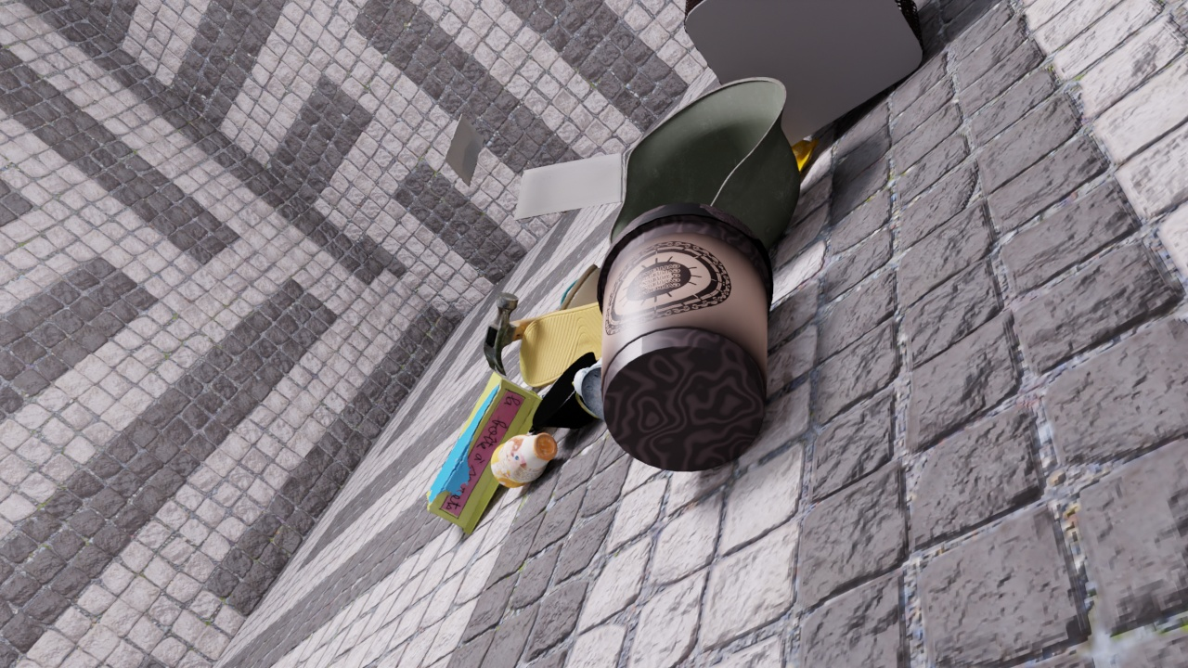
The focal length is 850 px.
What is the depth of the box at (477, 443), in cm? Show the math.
Edge pixels: (518, 386), (446, 520)
Real size ~ 22.5 cm
Apparent size = sqrt((518 - 446)**2 + (520 - 386)**2) = 152 px
Depth = focal length * real size / apparent size = 850 * 22.5 / 152 = 125.8 cm
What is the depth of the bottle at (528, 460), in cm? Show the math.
Edge pixels: (490, 457), (554, 457)
Real size ~ 8.4 cm
Apparent size = 554 - 490 = 64 px
Depth = focal length * real size / apparent size = 850 * 8.4 / 64 = 111.6 cm
